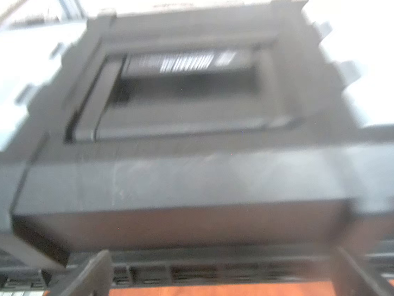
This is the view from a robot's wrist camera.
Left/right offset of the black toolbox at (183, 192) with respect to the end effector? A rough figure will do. left: 2 cm
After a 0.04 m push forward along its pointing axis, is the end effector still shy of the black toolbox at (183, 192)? no
